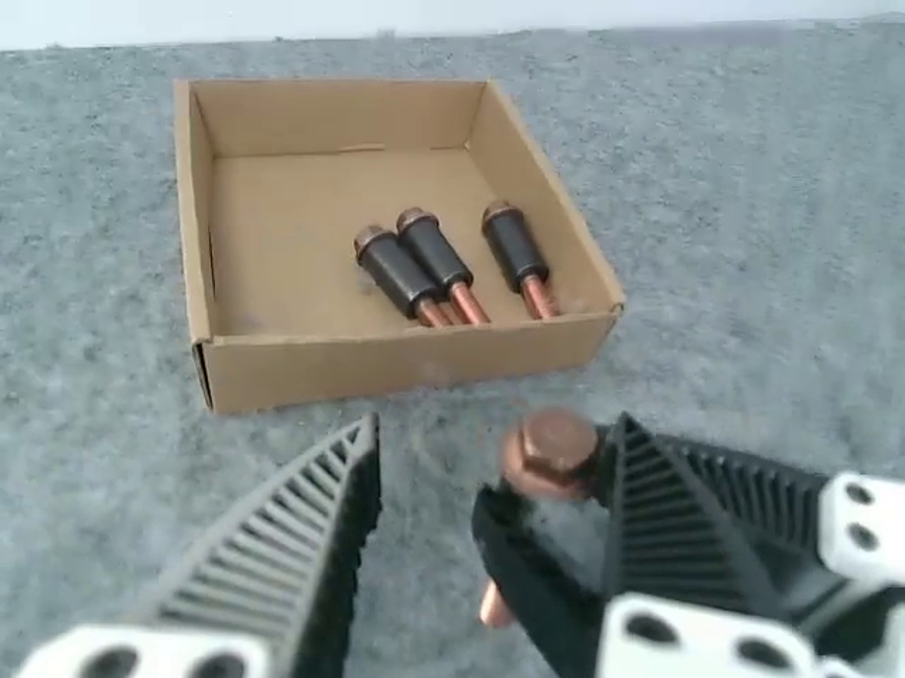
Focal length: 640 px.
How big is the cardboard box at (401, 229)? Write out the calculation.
True span ≈ 15.1 cm
Opposite edges: (183, 249), (579, 213)
Span in pixels = sqrt((579 - 183)^2 + (249 - 213)^2) = 398 px
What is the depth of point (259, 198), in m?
0.289
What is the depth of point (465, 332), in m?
0.215
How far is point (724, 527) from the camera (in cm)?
9.3
